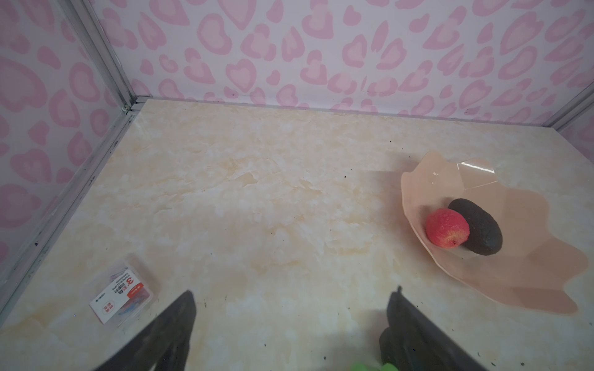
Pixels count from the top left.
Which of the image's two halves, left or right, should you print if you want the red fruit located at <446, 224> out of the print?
Left
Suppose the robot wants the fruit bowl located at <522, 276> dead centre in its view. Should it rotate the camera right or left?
Right
